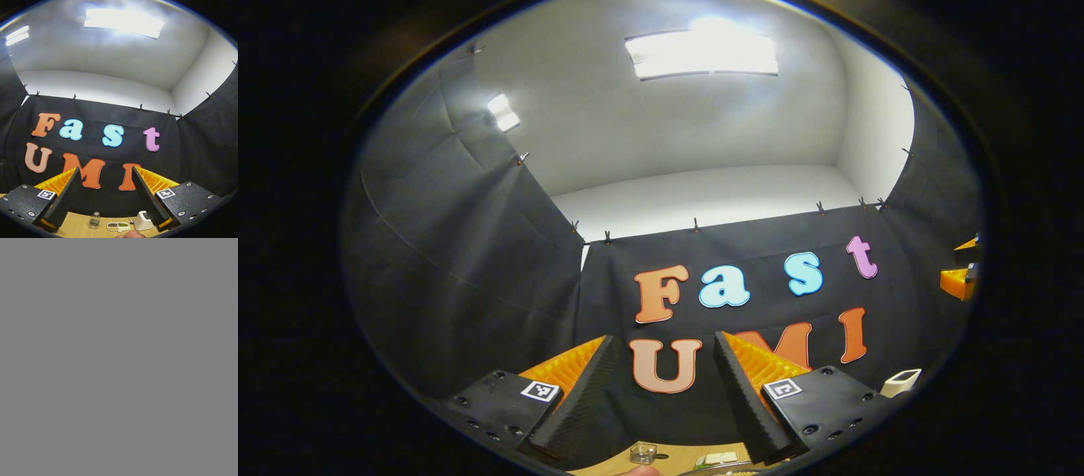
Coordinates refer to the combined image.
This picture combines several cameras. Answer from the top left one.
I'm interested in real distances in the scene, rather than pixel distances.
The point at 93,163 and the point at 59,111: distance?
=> 61.4 centimetres
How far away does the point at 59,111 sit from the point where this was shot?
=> 86.8 centimetres
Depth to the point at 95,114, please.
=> 90.9 centimetres
